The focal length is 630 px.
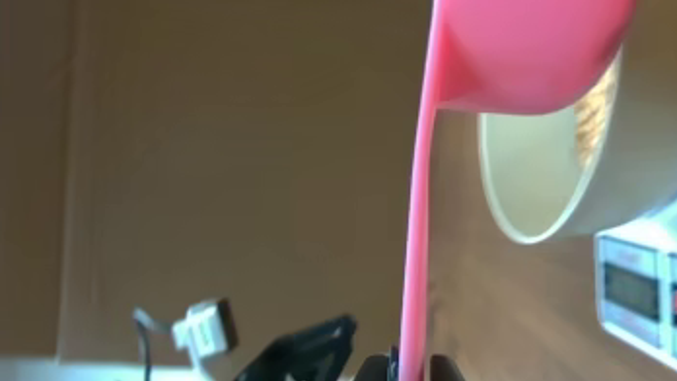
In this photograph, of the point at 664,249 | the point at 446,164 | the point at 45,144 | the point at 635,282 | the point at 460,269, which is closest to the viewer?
the point at 664,249

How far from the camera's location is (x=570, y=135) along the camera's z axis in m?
0.37

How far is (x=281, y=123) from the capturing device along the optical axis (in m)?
1.08

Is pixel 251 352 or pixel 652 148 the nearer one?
pixel 652 148

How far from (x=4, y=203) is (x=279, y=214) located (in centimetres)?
41.8

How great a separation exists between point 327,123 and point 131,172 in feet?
1.07

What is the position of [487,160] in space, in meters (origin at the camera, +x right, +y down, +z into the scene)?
(0.091, -0.018, 0.376)

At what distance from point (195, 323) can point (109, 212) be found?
0.60 m

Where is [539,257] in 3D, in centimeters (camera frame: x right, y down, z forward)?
(17.8, 5.9, 54.5)

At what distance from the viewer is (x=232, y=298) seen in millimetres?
1094

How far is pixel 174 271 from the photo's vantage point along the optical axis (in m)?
1.08

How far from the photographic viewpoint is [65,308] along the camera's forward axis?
1.06 metres

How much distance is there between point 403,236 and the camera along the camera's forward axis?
1117 millimetres

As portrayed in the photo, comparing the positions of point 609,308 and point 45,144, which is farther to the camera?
point 45,144

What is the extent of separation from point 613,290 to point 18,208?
3.078 feet

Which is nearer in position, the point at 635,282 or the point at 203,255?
the point at 635,282

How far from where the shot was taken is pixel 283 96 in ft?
3.52

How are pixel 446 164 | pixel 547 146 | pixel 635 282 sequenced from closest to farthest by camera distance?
pixel 635 282 < pixel 547 146 < pixel 446 164

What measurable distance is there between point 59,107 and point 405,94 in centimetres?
55.8

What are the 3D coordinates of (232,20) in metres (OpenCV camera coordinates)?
(-0.172, -0.283, 1.055)

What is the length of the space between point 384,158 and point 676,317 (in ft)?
2.64

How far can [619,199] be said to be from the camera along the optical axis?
255 millimetres

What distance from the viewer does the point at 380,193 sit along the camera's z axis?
1105 mm
